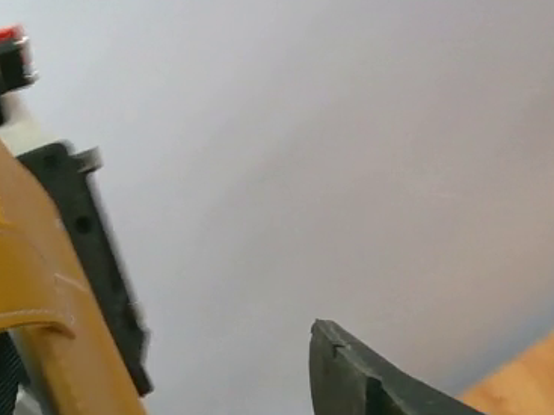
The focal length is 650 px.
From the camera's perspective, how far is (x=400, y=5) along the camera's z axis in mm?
632

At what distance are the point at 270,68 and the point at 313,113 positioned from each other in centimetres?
6.1

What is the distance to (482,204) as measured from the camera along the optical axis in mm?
687

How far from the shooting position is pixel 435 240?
70.0 centimetres

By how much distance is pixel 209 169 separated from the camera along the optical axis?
2.230ft

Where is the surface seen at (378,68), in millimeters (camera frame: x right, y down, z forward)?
(94, -132, 649)

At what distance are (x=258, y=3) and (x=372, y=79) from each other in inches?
5.13

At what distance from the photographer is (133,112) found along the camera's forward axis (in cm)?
66.1

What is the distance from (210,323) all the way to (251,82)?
0.893 feet

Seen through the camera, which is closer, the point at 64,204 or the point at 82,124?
the point at 64,204

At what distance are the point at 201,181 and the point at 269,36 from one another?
6.30 inches

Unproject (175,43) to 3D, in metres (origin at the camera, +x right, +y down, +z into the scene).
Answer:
(-0.101, -0.161, 0.641)

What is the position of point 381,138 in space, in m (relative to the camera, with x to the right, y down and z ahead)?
(0.100, -0.068, 0.669)

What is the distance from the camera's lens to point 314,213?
2.273 ft

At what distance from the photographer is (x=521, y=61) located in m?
0.65

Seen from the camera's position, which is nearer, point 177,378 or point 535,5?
point 535,5

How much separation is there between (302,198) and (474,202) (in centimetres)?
17.2

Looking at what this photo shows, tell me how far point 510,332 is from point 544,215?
133mm

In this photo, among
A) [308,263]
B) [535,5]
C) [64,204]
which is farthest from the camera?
[308,263]

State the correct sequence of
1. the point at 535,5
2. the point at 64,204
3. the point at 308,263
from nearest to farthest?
the point at 64,204 < the point at 535,5 < the point at 308,263

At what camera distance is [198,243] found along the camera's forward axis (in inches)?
27.71

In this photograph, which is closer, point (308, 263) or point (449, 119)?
point (449, 119)

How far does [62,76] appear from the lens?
64.9 centimetres
